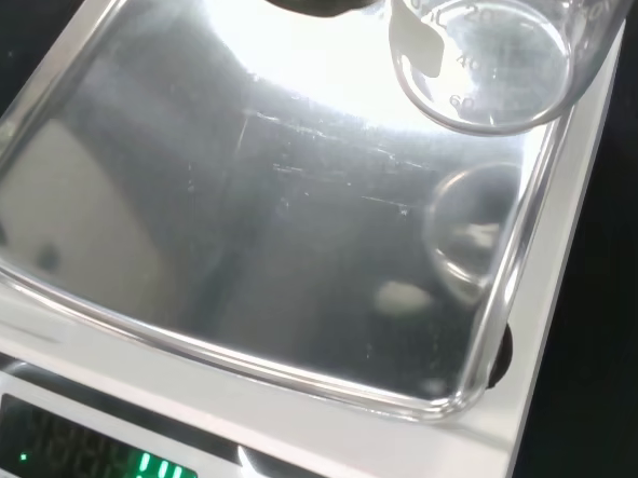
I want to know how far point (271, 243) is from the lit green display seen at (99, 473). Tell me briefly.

Roughly 0.09 meters.

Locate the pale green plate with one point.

I can't spot any pale green plate.

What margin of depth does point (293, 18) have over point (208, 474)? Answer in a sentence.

Point (293, 18) is 0.05 meters farther back.

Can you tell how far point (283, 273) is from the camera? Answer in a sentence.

The camera is 0.20 meters from point (283, 273).

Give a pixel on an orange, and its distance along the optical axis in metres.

No orange in view, so I can't say.

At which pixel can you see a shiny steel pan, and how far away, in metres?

(295, 229), 0.20 meters

